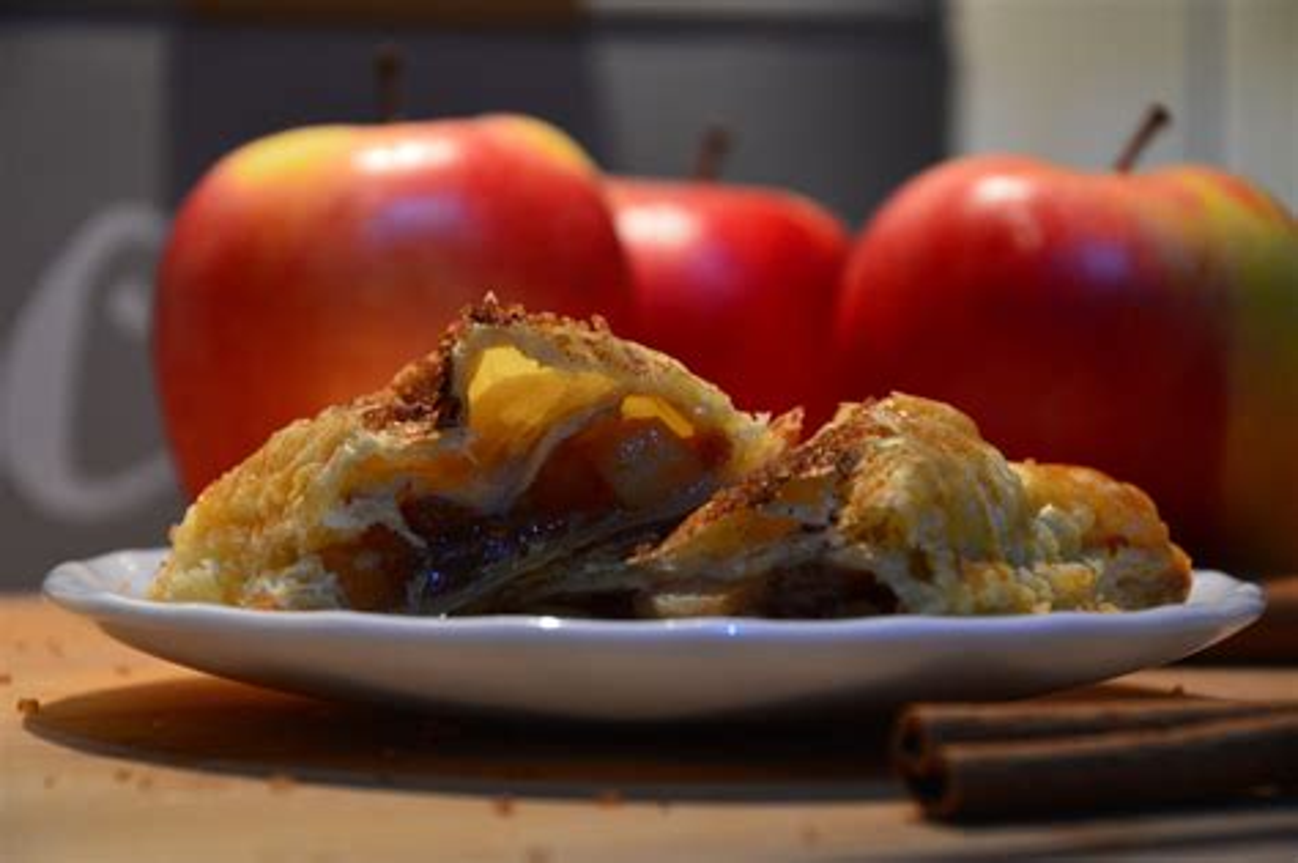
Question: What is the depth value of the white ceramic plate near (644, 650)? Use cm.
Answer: The distance between the lens and the white ceramic plate near (644, 650) is 42.7 cm.

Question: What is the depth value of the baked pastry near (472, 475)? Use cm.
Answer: The distance between the lens and the baked pastry near (472, 475) is 47.8 cm.

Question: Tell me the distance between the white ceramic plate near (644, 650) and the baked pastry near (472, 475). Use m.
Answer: The 3D distance between the white ceramic plate near (644, 650) and the baked pastry near (472, 475) comes to 0.060 m.

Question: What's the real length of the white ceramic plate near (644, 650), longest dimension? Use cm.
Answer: The longest side of the white ceramic plate near (644, 650) is approximately 15.2 cm.

